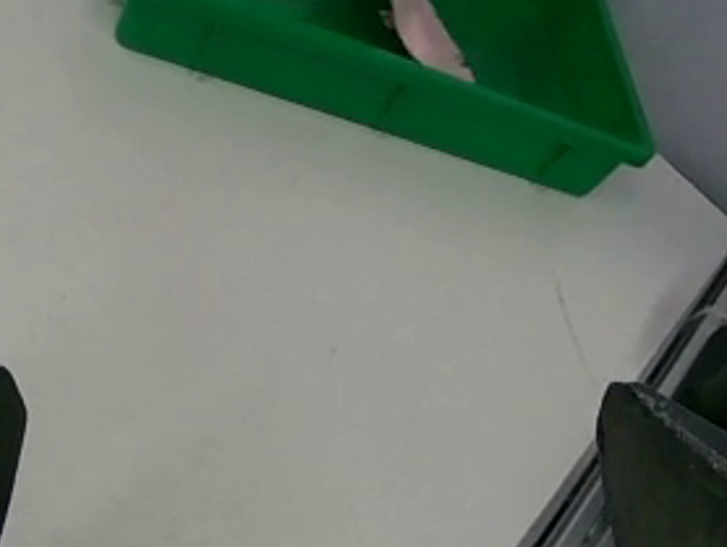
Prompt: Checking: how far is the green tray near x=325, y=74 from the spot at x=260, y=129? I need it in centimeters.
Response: Straight line: 5.2 centimeters.

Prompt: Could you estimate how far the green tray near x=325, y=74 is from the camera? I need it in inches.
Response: Estimated at 24.5 inches.

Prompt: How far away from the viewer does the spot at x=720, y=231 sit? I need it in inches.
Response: Looks like 31.2 inches.

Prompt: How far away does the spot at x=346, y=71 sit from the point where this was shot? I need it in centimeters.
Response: About 62.0 centimeters from the camera.

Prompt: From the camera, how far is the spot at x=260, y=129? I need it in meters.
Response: The depth is 0.616 meters.

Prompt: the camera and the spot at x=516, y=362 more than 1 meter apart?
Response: No.

